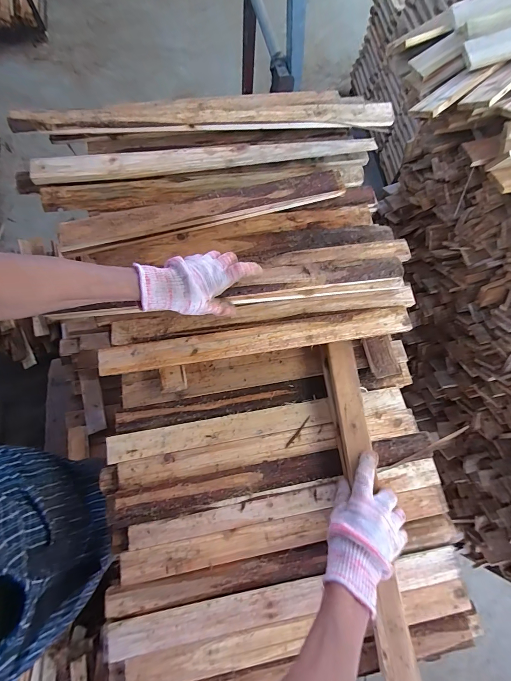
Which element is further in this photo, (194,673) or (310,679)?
(194,673)

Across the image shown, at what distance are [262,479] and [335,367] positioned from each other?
21.5cm

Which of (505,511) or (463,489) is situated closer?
(505,511)

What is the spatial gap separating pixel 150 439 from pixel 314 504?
0.277 meters

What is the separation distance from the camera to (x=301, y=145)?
566 mm

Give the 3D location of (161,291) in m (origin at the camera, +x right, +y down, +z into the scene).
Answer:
(-0.124, -0.065, 0.409)

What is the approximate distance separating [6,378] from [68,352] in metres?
1.190

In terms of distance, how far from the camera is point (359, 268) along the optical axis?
498 millimetres

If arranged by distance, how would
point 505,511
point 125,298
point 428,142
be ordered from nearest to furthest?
point 125,298 < point 428,142 < point 505,511

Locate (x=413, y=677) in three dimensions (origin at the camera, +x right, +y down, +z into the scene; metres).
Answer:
(0.206, 0.438, 0.404)

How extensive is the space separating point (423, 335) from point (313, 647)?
1307 mm

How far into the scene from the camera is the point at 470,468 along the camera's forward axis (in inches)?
48.61

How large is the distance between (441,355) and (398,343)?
921mm

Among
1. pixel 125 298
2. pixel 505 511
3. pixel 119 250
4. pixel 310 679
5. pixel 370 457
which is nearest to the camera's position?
pixel 310 679

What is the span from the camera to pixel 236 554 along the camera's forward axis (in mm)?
453

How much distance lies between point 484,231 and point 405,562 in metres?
1.018

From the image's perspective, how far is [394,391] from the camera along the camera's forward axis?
1.793 feet

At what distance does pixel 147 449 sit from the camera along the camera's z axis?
1.604ft

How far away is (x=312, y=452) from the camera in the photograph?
504 mm

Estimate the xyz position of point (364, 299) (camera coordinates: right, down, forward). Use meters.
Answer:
(0.182, -0.068, 0.518)

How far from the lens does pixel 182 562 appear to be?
0.446 meters

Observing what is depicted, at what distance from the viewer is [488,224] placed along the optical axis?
0.996 metres

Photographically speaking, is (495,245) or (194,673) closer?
(194,673)
